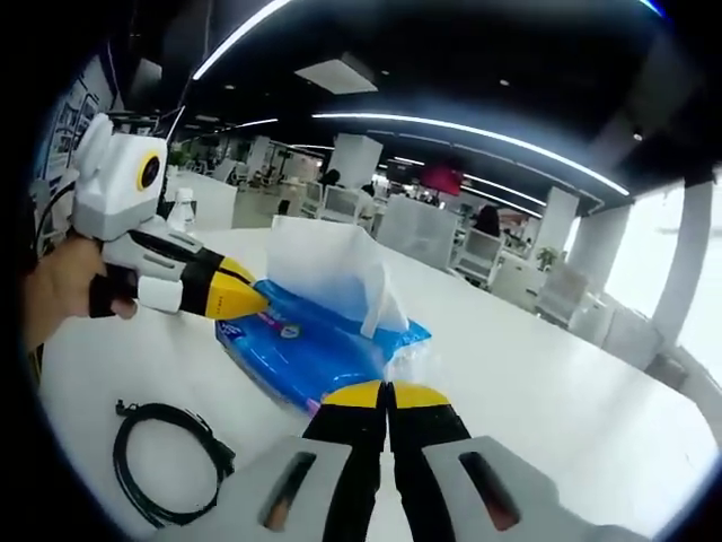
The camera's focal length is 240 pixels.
how far is the surface at (344, 139) from the desk near (542, 395) in real life
(Unit: feet) No need to be exact. Answer: Roughly 17 feet.
Judging from the image, how far is the surface at (491, 182) from the surface at (216, 357) (feet)? No need to be exact. Answer: Just about 18 feet.
Tell me the distance from the viewpoint to the desk near (542, 395). (Unit: feet) No need to be exact. Answer: The depth is 1 foot.
Next: the surface at (344, 139) or the blue tissue pack near (322, 350), which is closer to the camera? Answer: I'd say the blue tissue pack near (322, 350).
What's the camera depth reading for the surface at (491, 182) (feet)? No need to be exact. Answer: Roughly 15 feet.
I want to know how far the surface at (502, 111) is from the camera. (Unit: feet) No need to be exact. Answer: Somewhere near 8 feet.
What is the distance between the camera and the surface at (485, 228) (feet)? No need to be exact. Answer: 8 feet from the camera.
Find the distance between the surface at (478, 113) and the camera. (Unit: feet) No need to be exact. Answer: That's 9 feet.
